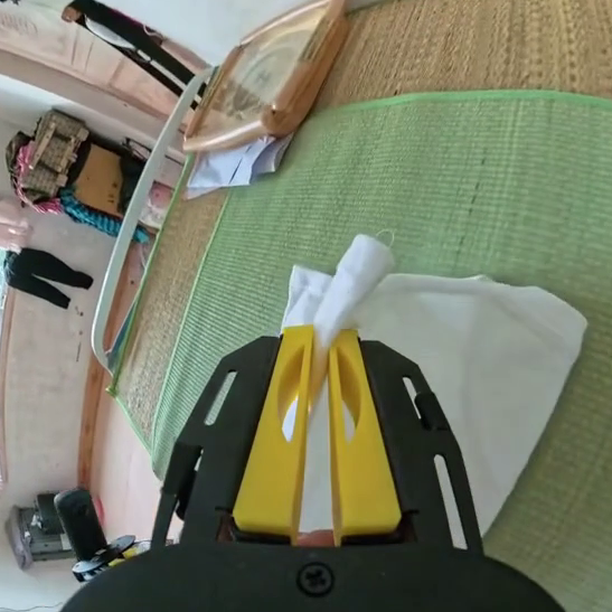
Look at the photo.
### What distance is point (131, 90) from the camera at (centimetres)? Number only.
124

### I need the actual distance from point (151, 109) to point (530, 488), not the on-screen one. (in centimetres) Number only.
203

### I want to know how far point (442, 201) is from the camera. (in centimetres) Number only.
31

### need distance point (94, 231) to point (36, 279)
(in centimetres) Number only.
64

